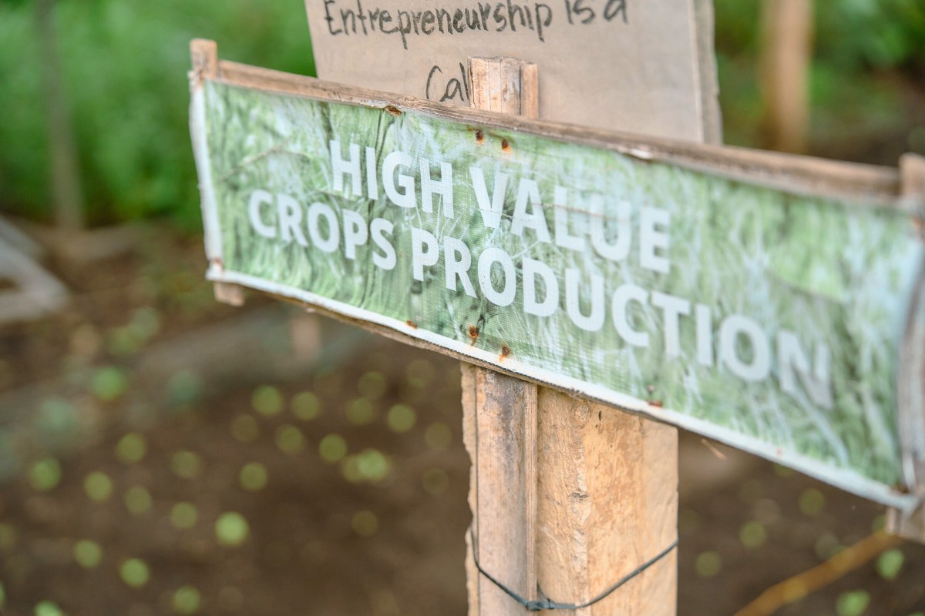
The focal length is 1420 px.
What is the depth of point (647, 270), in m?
0.86
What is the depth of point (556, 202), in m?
0.89
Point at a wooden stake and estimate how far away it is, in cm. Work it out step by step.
Location: (197, 75)
Edge pixels: (200, 38), (230, 305)
Size in pixels = √((230 - 200)² + (305 - 38)²) = 269 px
Actual size ≈ 21.0 cm
Depth = focal length · actual size / size in pixels = 1420 · 21.0 / 269 = 110.9 cm
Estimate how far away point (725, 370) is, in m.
0.84
